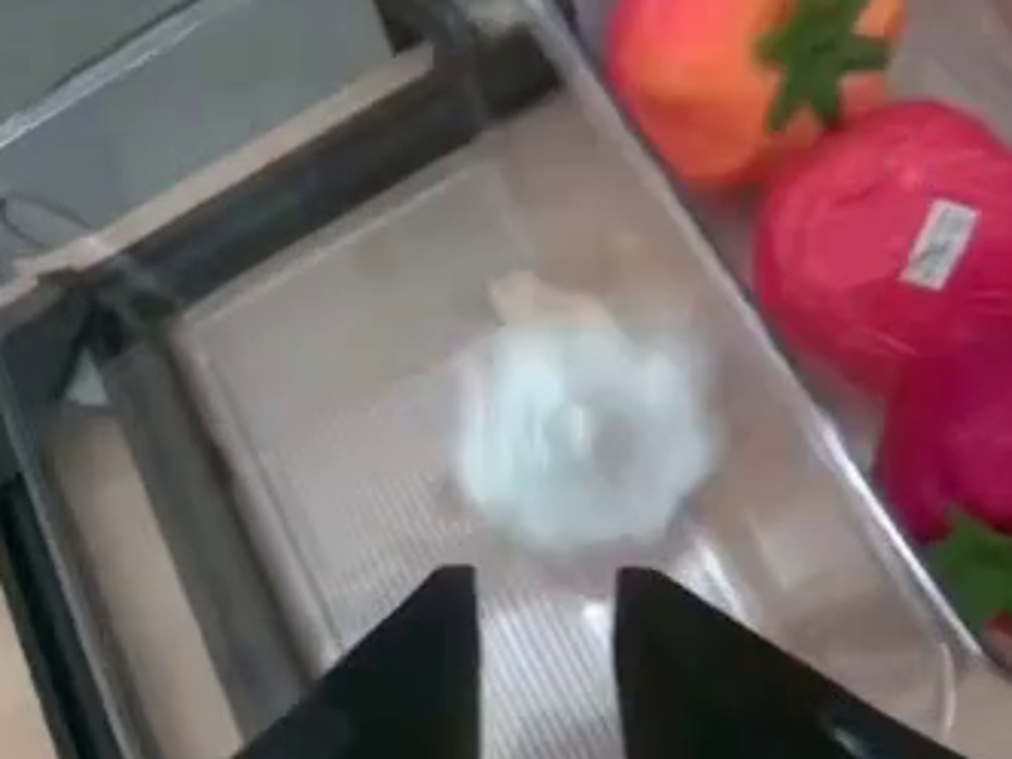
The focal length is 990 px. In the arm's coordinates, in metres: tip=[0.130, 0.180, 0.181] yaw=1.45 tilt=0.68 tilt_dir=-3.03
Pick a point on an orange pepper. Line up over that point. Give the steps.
Orange pepper: pixel (760, 13)
Where the gripper would land: (618, 709)
Error right in the image ≈ 0.049 m
Error up in the image ≈ 0.168 m
Image right, in the arm's axes = (cos(yaw), sin(yaw)) = (cos(1.45), sin(1.45)) = (0.121, 0.993)
Image up, in the arm's axes = (-sin(yaw), cos(yaw)) = (-0.993, 0.121)
Move = error right · image right + error up · image up = 0.049 · (0.121, 0.993) + 0.168 · (-0.993, 0.121) = (-0.161, 0.069) m
Target = tip + move = (0.130, 0.180) + (-0.161, 0.069) = (-0.031, 0.249) m
Length of the move = √((-0.161)² + 0.069²) = 0.175 m
Lined up already (within 0.02 m)? 0.175 ≥ 0.02, so no
